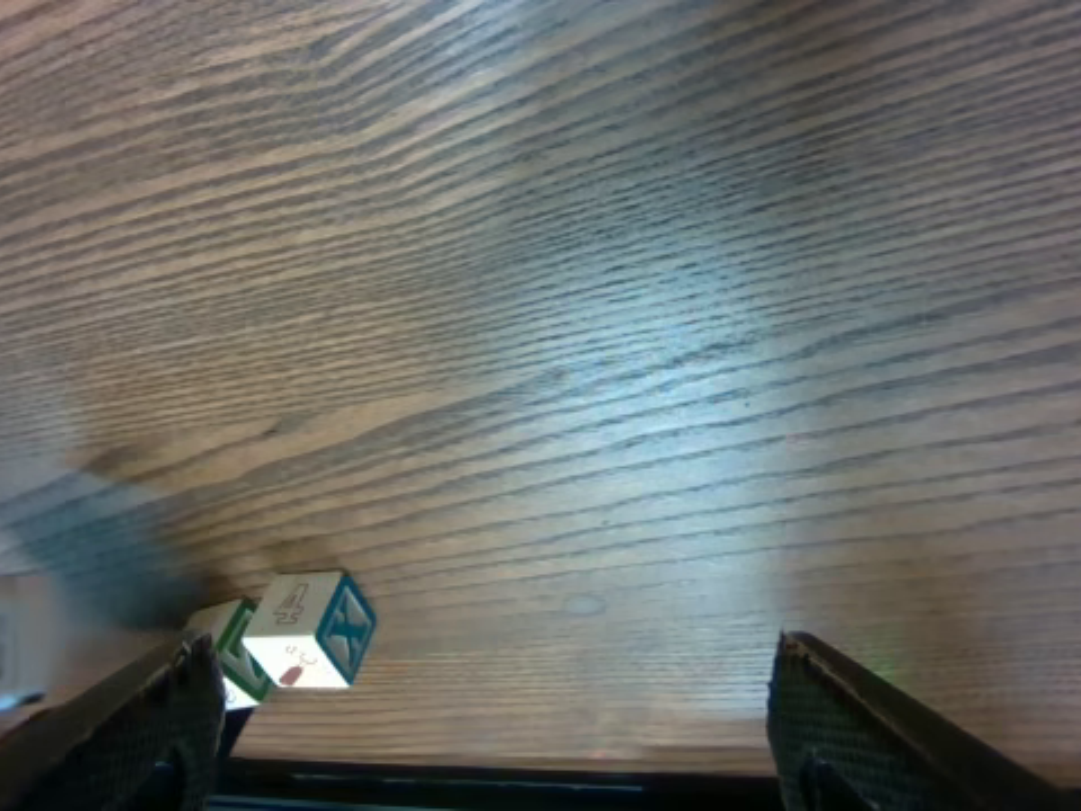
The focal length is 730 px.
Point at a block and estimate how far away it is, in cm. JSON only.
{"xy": [314, 622], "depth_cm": 24.5}
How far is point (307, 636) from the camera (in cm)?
24.2
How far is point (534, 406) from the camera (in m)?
0.200
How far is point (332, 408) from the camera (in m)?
0.217
